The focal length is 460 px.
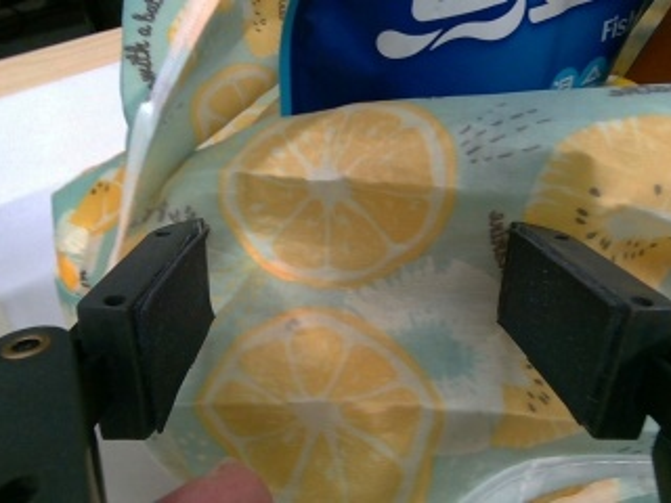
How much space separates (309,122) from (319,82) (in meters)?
0.015

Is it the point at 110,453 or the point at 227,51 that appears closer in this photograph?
the point at 227,51

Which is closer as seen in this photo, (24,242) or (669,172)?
(669,172)

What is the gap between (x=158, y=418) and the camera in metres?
0.072

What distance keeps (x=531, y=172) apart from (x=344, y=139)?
0.038 m

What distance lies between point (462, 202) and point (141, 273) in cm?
6.3

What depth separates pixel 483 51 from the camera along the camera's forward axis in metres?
0.118

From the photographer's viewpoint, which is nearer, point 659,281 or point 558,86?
point 659,281

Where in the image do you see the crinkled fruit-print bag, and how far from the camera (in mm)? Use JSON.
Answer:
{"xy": [344, 275], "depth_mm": 100}

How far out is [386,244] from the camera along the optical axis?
4.18 inches

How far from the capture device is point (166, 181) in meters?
0.099

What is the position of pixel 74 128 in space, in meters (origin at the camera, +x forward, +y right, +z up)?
(0.278, -0.163, 0.077)

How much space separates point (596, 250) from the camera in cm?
9.6

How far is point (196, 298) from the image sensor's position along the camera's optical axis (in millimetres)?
89

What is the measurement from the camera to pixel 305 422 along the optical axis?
0.105m

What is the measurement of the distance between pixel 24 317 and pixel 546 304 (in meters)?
0.208

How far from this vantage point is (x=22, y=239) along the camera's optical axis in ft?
0.725

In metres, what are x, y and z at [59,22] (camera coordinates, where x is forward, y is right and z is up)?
(1.627, -1.014, 0.844)
